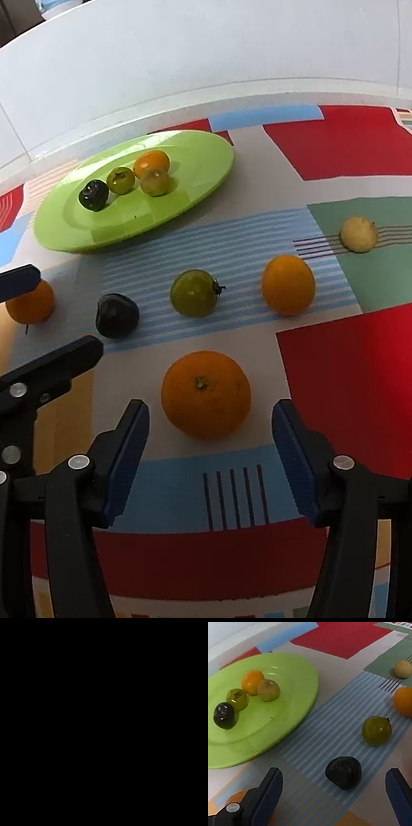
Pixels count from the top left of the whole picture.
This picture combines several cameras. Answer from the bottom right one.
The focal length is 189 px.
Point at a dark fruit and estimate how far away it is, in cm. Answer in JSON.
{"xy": [344, 772], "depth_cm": 13.6}
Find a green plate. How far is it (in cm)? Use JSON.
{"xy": [293, 711], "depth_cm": 19.7}
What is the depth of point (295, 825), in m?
0.130
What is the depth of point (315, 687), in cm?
21.3
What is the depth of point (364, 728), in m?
0.167
